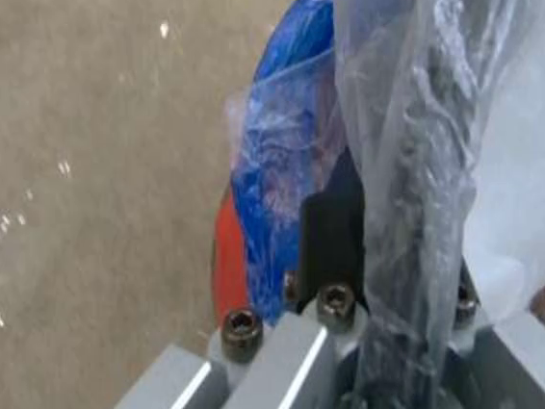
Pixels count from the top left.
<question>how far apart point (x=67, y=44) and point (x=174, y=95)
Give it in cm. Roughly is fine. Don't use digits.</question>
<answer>nine centimetres</answer>
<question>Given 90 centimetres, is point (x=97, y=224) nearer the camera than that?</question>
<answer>yes</answer>
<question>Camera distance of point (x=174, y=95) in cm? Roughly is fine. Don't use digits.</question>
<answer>forty-three centimetres</answer>
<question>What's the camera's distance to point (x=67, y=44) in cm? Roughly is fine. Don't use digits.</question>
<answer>forty-two centimetres</answer>
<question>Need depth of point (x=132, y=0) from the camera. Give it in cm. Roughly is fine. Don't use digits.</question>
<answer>forty-five centimetres</answer>
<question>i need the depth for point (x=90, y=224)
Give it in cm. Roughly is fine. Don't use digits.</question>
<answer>thirty-eight centimetres</answer>
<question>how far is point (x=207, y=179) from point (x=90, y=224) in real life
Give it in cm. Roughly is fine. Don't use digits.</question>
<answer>ten centimetres</answer>
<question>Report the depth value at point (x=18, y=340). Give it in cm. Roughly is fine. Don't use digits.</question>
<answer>thirty-five centimetres</answer>
